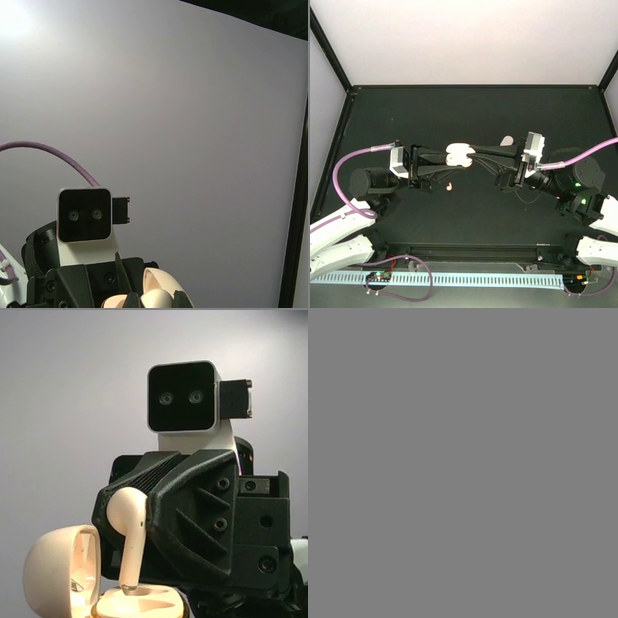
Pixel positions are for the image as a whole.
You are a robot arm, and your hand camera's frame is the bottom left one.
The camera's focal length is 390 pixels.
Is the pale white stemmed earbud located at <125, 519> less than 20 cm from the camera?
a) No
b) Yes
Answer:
b) Yes
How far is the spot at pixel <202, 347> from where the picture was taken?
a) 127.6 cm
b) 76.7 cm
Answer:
b) 76.7 cm
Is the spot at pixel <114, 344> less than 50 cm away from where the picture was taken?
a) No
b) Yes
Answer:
a) No
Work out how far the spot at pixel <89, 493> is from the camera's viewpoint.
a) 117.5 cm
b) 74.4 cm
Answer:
b) 74.4 cm
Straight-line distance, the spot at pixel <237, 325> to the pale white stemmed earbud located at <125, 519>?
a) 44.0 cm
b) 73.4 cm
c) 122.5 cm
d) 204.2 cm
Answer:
b) 73.4 cm
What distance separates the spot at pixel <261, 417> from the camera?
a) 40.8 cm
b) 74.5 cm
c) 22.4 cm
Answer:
b) 74.5 cm
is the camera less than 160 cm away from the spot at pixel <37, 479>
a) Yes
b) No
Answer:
a) Yes
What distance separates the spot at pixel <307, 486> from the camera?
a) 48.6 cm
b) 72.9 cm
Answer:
b) 72.9 cm
